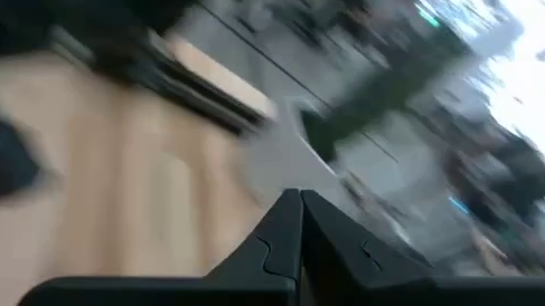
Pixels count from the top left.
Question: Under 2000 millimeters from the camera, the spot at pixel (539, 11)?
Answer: No

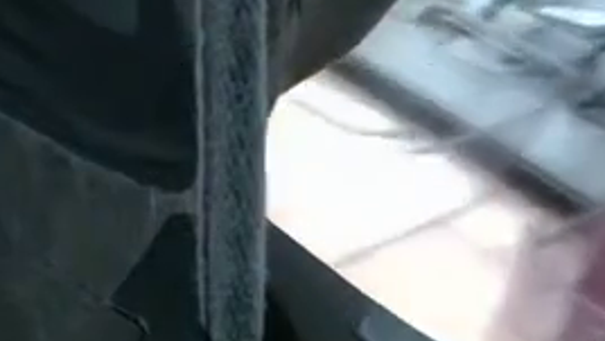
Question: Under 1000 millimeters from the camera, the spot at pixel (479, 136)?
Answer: Yes

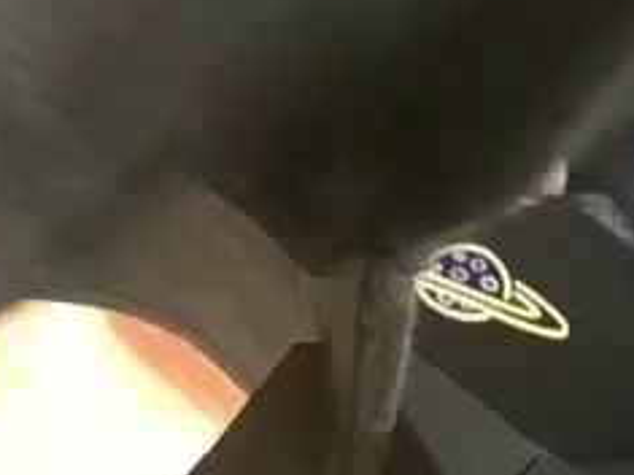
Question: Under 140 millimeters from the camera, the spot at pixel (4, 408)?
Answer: No

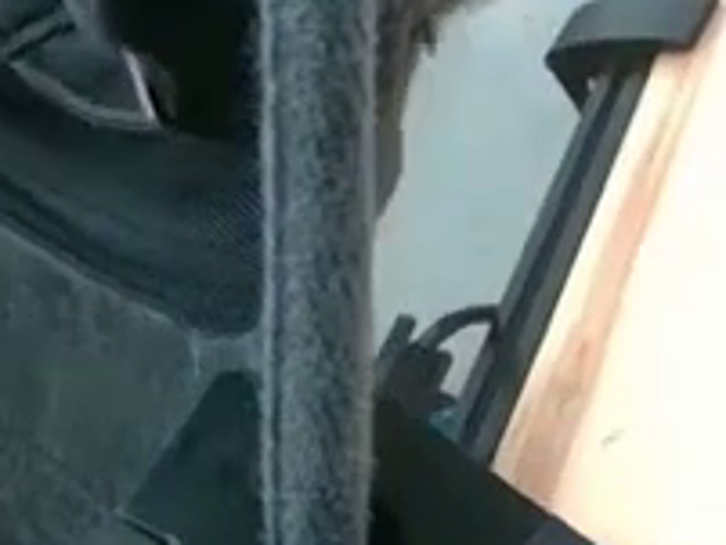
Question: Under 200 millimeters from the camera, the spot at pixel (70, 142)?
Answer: Yes

